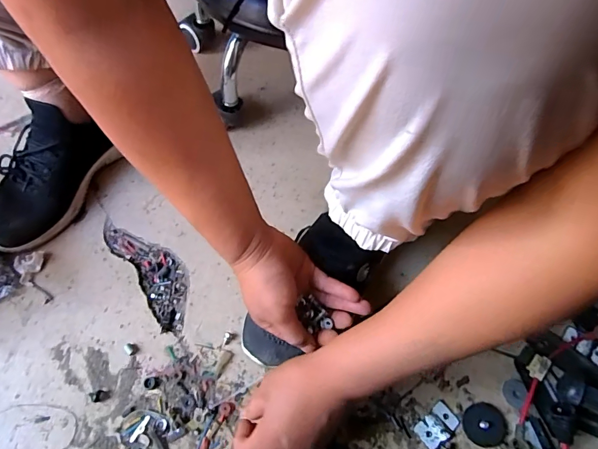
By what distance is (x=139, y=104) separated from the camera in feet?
0.815

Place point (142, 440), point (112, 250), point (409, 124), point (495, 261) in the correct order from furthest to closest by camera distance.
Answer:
point (112, 250) → point (142, 440) → point (495, 261) → point (409, 124)

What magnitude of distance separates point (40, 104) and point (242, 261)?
317 millimetres

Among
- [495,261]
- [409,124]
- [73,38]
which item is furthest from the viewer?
[495,261]

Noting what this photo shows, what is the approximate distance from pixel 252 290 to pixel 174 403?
16.0 centimetres

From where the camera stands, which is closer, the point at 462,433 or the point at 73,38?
the point at 73,38

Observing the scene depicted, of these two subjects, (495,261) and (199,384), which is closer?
(495,261)

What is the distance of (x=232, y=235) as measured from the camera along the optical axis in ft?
1.085

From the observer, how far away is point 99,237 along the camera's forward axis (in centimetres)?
49.6

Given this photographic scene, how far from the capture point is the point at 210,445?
1.291 feet

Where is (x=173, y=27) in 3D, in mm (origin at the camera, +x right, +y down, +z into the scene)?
(-83, -129, 266)

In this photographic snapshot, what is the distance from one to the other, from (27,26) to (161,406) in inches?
13.83

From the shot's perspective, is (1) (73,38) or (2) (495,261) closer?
(1) (73,38)

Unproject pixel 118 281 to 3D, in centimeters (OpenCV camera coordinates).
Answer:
(-21.4, 6.8, 46.7)

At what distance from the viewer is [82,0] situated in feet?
0.681

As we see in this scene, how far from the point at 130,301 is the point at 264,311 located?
19.1 centimetres

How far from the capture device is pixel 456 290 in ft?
0.883

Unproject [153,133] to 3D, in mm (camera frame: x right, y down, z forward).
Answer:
(-95, -59, 261)

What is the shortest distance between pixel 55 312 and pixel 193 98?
0.322 m

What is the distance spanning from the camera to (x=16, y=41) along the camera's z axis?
1.291 feet

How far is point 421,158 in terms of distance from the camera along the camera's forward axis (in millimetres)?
163

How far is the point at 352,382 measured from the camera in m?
0.306

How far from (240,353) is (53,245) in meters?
0.267
